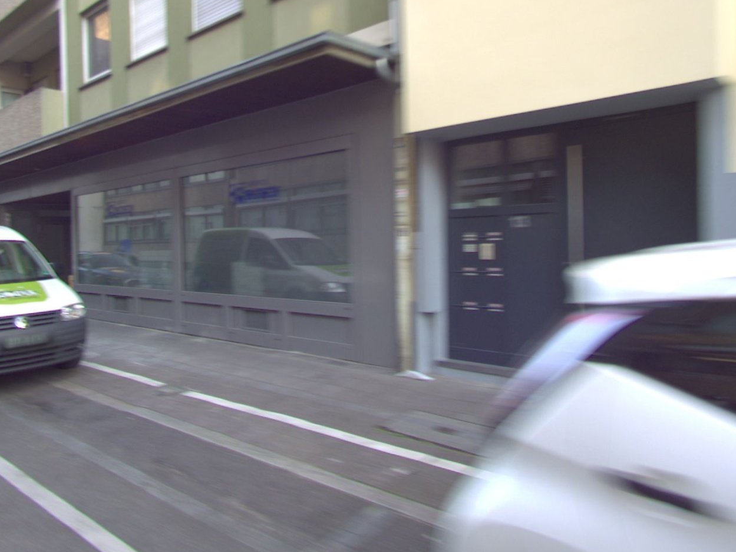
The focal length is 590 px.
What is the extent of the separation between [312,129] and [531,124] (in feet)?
8.71

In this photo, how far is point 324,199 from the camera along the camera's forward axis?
6786mm

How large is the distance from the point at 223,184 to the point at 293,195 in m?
1.39

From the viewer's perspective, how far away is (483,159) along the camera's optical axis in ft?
21.0

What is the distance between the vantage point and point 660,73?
169 inches

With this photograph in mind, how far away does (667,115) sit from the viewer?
15.5 ft

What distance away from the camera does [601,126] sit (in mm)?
4994

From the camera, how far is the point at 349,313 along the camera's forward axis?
664cm

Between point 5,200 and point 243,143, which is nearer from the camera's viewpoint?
point 243,143

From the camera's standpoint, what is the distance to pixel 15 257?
24.9 ft

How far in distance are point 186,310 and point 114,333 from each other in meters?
1.43

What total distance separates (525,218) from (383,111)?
1.85m

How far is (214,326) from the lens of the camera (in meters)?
8.21

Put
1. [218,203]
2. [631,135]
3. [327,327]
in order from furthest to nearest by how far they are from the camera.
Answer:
1. [218,203]
2. [327,327]
3. [631,135]

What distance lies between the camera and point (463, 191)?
19.9ft

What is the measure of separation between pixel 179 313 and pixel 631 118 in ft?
21.5

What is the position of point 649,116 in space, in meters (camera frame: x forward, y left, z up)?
(4.79, -2.18, 1.22)

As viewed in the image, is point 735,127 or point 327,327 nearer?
point 735,127

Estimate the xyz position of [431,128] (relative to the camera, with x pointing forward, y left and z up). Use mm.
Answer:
(5475, -573, 1334)

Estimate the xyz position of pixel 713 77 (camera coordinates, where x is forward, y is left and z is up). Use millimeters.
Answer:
(4116, -2285, 1292)

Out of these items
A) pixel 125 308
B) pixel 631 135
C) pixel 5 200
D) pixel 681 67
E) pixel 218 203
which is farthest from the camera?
pixel 5 200

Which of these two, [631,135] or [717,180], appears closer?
[717,180]

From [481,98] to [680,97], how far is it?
1.47 meters
